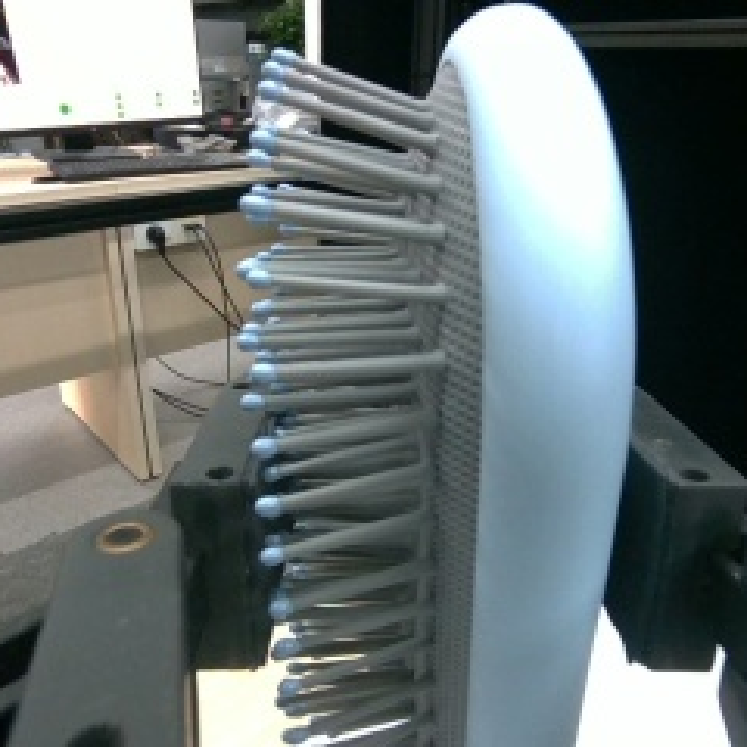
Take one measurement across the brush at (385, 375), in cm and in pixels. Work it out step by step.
Physical size ≈ 4.5 cm
Endpoints: (250, 375), (633, 375)
Size in the image = 633 - 250 = 383 px
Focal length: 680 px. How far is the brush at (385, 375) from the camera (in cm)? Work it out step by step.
Distance from the camera = focal length · physical size / size in the image = 680 · 4.5 / 383 = 8.0 cm
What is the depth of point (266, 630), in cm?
8.4
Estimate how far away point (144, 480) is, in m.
1.739
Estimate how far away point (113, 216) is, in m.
0.959
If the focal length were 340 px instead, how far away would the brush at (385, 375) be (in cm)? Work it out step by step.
Distance from the camera = focal length · physical size / size in the image = 340 · 4.5 / 383 = 4.0 cm
